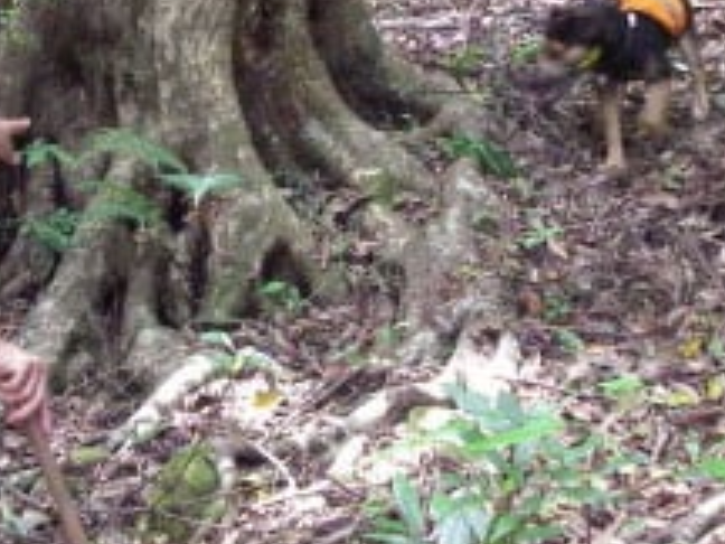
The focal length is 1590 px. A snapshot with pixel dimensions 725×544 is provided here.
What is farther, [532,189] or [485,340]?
[532,189]

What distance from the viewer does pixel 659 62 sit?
290 inches

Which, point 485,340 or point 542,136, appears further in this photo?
point 542,136

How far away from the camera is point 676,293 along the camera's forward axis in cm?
582

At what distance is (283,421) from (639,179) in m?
2.75

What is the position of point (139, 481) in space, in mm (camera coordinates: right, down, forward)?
(-671, 630, 4724)

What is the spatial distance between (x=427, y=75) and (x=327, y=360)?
7.91ft

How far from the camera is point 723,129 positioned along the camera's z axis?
7.55 meters

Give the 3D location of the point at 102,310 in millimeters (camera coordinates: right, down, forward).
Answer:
(-937, 139, 5654)

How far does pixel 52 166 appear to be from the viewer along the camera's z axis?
19.5 feet

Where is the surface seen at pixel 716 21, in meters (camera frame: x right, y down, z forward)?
(1.97, -1.40, 9.05)

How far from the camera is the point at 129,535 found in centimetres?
453

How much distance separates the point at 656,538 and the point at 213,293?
7.12 ft

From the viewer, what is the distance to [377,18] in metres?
8.80

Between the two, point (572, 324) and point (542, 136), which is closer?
point (572, 324)

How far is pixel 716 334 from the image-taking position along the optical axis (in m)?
5.52

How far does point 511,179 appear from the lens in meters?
6.67

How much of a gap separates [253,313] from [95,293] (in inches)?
22.7

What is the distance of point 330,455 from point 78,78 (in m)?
2.23

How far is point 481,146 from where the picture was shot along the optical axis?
6.66 m

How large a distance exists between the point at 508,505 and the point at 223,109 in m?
3.25
